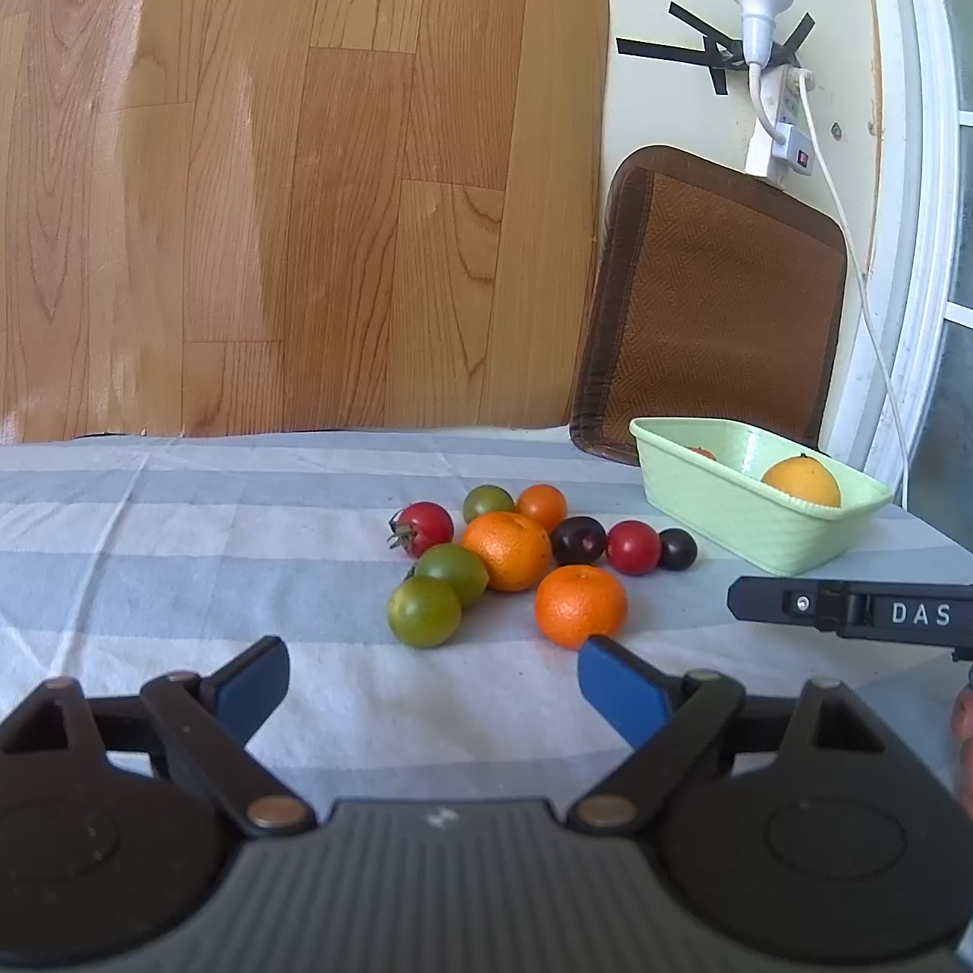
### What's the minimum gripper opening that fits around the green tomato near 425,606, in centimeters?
2.9

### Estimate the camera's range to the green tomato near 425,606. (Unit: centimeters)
20.7

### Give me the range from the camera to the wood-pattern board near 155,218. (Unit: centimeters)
36.8

